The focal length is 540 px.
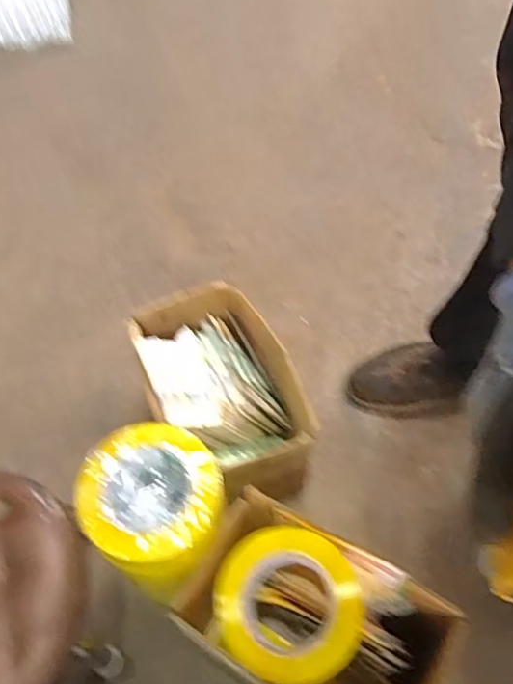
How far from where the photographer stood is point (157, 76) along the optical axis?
1.563 m

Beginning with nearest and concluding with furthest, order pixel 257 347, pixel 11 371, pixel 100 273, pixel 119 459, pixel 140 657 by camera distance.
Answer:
pixel 119 459
pixel 140 657
pixel 257 347
pixel 11 371
pixel 100 273

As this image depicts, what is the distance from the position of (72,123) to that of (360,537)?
1183 mm

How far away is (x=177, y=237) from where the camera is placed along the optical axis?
1.110 m

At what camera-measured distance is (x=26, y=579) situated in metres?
0.530

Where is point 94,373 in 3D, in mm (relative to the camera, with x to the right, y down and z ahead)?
(-277, 55, 916)

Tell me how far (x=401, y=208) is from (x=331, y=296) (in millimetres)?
277

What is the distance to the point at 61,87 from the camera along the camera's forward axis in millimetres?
1425

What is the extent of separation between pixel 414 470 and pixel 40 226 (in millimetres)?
854

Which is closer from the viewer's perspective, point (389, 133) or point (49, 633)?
point (49, 633)

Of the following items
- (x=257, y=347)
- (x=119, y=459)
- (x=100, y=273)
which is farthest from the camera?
(x=100, y=273)

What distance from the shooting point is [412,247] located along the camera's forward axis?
1049 mm

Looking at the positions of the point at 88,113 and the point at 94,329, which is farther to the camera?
the point at 88,113

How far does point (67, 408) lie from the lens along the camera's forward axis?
2.905ft

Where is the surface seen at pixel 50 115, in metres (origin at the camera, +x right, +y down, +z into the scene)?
(-0.503, -0.551, 1.348)

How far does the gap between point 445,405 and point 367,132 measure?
2.394 ft

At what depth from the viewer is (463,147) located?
125.2cm

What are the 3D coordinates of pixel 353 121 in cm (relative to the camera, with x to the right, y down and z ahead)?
(22.4, -51.1, 130.2)

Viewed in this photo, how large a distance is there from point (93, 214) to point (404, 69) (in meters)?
0.869

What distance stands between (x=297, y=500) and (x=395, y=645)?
0.278 meters

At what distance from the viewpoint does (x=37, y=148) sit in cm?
126.7

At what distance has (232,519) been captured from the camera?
1.732ft
